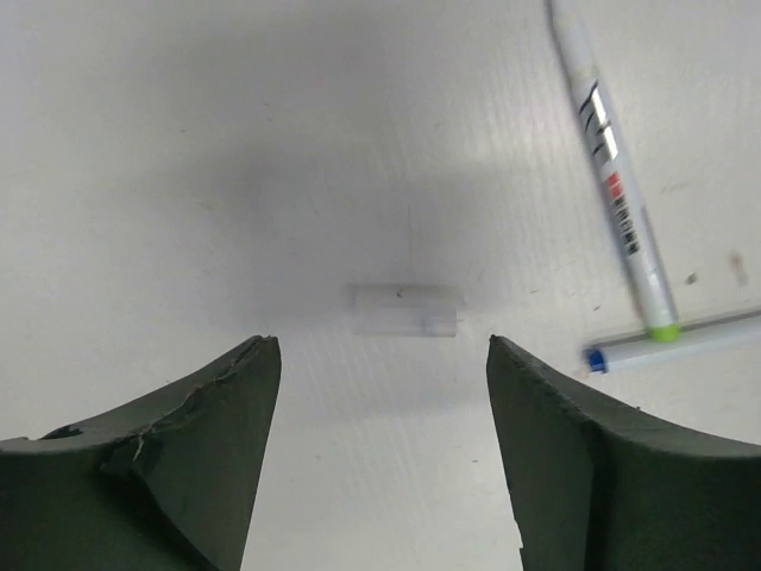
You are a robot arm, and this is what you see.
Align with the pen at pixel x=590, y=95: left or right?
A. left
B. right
B

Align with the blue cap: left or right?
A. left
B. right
B

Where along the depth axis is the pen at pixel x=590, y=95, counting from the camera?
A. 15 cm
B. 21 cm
A

